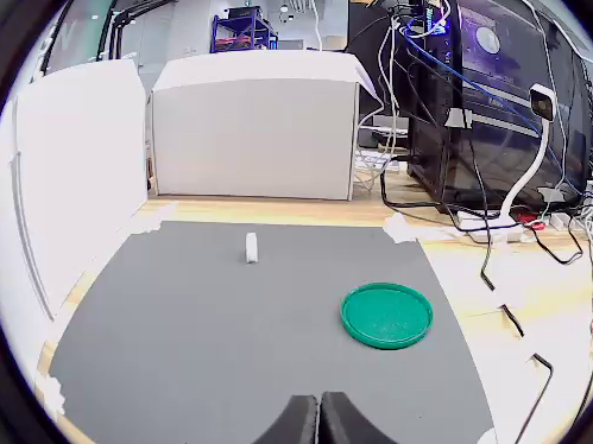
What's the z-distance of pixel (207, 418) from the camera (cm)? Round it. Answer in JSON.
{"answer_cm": 18}

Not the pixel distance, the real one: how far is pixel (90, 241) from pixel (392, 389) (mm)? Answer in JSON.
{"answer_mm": 385}

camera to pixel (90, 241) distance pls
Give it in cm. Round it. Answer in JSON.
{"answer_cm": 35}

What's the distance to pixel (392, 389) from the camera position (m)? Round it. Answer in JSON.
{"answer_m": 0.21}

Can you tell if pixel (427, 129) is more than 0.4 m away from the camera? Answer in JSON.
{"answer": true}

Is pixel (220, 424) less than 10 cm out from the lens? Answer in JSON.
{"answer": false}

